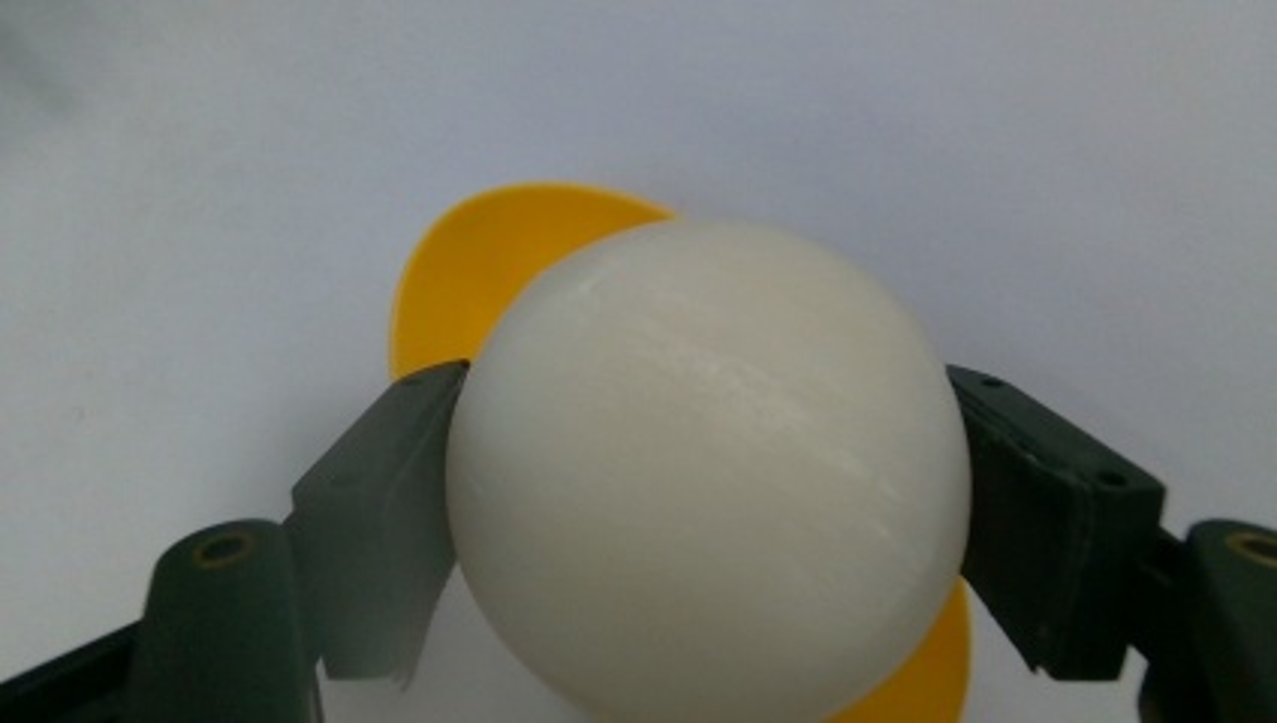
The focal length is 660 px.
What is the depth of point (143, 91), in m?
0.232
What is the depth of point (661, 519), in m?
0.065
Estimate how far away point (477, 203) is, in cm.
13.8
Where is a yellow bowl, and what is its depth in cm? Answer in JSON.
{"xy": [498, 239], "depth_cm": 14.2}
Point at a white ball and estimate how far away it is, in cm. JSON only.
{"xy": [712, 486], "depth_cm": 6.6}
